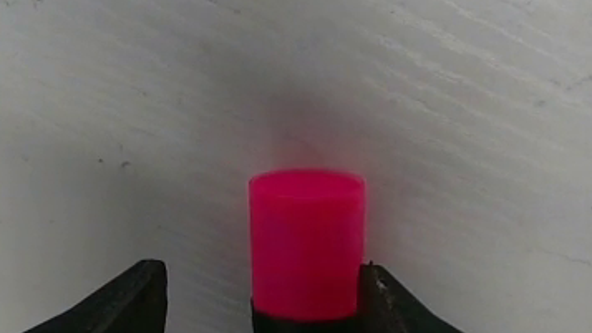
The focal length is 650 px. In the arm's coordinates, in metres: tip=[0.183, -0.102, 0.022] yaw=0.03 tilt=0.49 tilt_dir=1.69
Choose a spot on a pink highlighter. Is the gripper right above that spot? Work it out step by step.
Pink highlighter: pixel (305, 212)
Going straight down, the gripper lands at: (257, 276)
Gap right in the image ≈ 0.011 m
Gap up in the image ≈ 0.017 m
Image right, in the arm's axes = (cos(yaw), sin(yaw)) = (cos(0.03), sin(0.03)) = (1.000, 0.030)
Image up, in the arm's axes = (-sin(yaw), cos(yaw)) = (-0.030, 1.000)
Move = gap right * image right + gap up * image up = 0.011 * (1.000, 0.030) + 0.017 * (-0.030, 1.000) = (0.010, 0.017) m
Goal = tip + move = (0.183, -0.102) + (0.010, 0.017) = (0.193, -0.085) m
Distance to move = sqrt(0.010^2 + 0.017^2) = 0.01972 m
Lined up (within 0.02 m)? 0.01972 < 0.02, so yes
